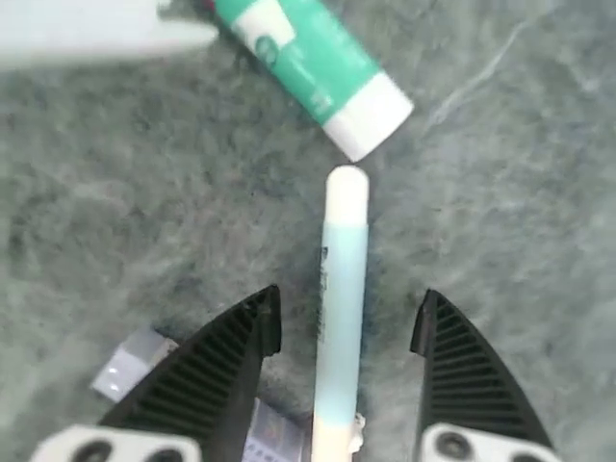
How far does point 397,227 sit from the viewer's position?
12.5 centimetres

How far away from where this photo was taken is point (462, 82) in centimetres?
11.9

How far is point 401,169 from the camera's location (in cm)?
12.2

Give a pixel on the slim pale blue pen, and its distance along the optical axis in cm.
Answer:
(343,280), 11.6 cm

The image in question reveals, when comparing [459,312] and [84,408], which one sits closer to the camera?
[459,312]

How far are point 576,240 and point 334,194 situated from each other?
2.85 inches

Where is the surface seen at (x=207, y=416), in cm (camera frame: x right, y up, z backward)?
(-2.1, -3.5, -8.4)

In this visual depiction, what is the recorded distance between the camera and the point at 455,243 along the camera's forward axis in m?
0.126

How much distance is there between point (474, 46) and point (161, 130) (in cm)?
8.8

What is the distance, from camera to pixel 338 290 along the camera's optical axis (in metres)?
0.116

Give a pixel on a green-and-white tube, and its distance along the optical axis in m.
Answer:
(308, 58), 0.101 m

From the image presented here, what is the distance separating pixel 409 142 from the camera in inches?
4.76

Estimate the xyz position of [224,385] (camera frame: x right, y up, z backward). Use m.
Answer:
(-0.020, -0.032, -0.091)

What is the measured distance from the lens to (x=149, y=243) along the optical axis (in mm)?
124

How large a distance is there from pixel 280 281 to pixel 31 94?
3.33 inches

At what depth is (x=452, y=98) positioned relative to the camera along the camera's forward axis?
0.119m
